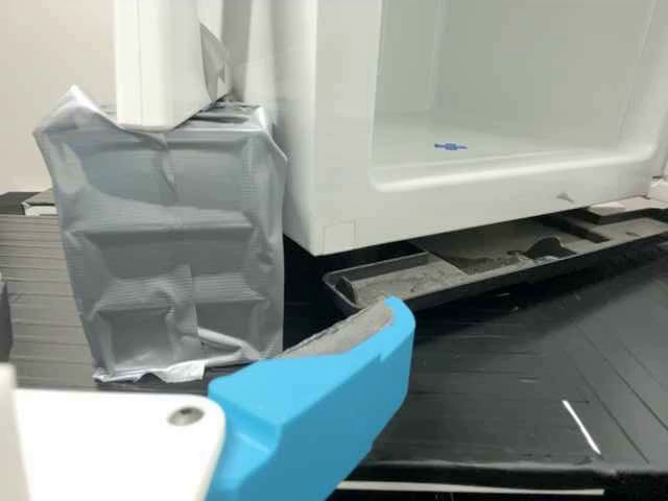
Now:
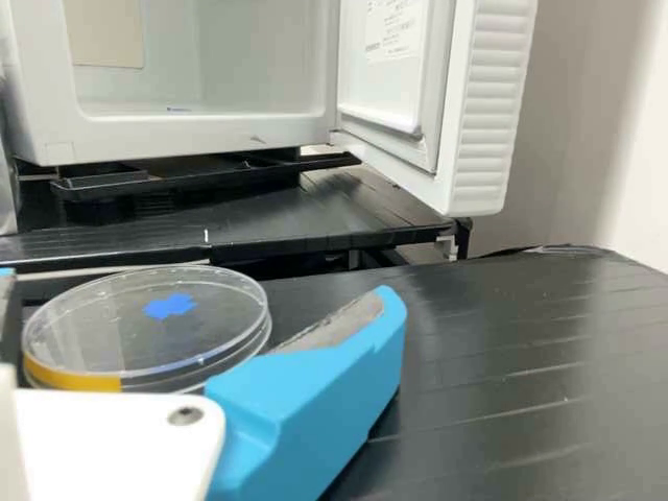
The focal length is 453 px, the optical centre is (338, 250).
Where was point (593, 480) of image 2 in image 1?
out of view
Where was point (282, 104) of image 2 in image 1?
[571, 132]
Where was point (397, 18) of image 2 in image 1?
out of view
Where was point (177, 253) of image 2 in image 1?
[558, 474]
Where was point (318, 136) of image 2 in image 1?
[638, 186]
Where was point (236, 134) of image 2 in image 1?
[543, 192]
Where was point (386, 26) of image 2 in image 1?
out of view
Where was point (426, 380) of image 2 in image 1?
out of view
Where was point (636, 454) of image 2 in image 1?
out of view
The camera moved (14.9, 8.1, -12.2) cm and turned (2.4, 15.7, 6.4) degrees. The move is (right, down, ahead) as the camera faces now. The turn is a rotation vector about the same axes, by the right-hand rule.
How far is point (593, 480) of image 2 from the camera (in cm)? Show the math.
Same point in image 1: out of view, so can't triangulate
Depth by eye ≈ 12.2 cm
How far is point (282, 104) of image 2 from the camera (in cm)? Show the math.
Same point in image 1: (571, 132)
Lens distortion: small
Without the rotation = (571, 132) rotated by (-2.4, -15.7, -6.4) degrees = (417, 145)
Shift in x = 417 − 282 = 135 px
Pixels from centre = 417 − 338 = 79 px
Depth = (focal length × move right − pixels from centre × move ahead) ÷ shift = (453 × 14.9 − 79 × (-12.2)) ÷ 135 = (6749.7 − (-963.8)) ÷ 135 = 7713.5 ÷ 135 = 57.1 cm
